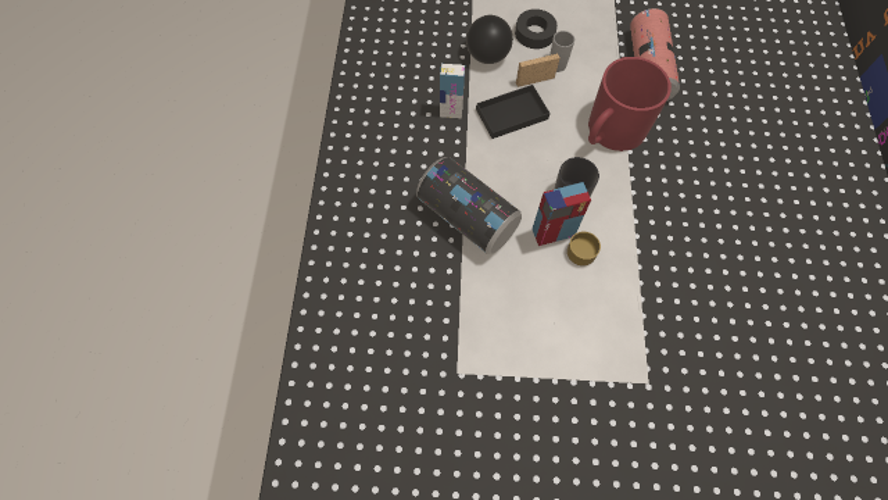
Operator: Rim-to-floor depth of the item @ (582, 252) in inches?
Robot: ~0.6 in
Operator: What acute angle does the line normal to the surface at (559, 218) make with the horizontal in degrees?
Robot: ~0 deg
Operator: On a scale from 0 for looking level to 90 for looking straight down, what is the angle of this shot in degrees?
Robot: ~65 deg
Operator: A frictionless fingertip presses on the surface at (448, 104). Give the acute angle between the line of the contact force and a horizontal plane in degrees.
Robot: ~0 deg
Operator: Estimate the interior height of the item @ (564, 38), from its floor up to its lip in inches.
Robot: ~2.0 in
